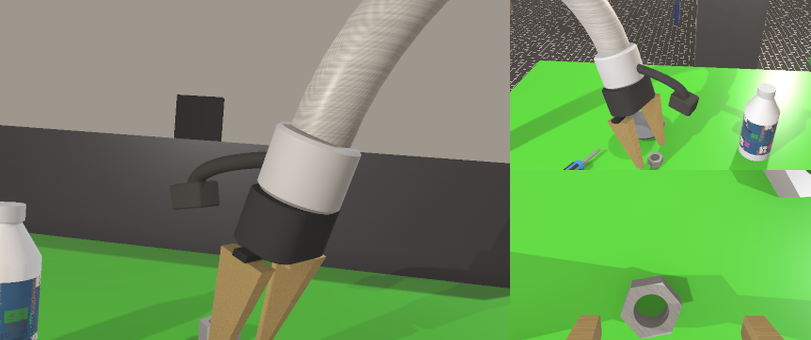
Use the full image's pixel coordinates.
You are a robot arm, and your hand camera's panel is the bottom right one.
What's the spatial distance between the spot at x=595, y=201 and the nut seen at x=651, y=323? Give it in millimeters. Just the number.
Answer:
65
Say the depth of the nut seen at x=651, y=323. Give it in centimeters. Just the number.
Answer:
14.4
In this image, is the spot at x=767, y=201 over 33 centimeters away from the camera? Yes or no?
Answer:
No.
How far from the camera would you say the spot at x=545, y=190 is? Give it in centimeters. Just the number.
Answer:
13.8
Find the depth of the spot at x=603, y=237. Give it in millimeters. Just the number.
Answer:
143
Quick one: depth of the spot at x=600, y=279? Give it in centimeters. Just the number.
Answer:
14.7
